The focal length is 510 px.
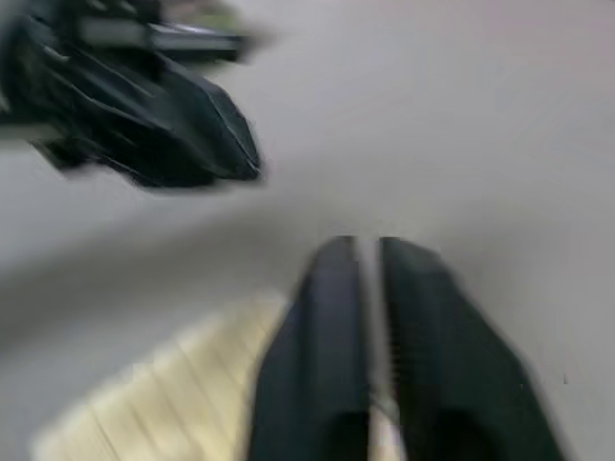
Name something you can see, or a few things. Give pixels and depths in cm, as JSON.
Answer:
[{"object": "towel", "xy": [159, 430], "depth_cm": 19.8}]

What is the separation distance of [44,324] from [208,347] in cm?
9.2

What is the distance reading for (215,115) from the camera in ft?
0.448

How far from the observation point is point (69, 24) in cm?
15.1

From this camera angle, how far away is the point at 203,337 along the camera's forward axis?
0.742ft

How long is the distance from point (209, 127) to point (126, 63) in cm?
4.8

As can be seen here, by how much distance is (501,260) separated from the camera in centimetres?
26.5

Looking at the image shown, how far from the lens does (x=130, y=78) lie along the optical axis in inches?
5.92

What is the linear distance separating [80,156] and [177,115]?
6.2 cm

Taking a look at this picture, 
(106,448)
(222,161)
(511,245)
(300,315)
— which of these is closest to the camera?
(300,315)

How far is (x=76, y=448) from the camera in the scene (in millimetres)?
195

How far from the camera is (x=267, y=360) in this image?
7.3 cm

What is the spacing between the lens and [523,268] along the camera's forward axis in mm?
261

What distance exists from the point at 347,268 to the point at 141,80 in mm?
102

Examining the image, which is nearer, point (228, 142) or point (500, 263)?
point (228, 142)

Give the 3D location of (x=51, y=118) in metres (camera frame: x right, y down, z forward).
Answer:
(-0.087, -0.038, 0.170)

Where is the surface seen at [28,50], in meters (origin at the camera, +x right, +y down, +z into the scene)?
(-0.091, -0.059, 0.161)
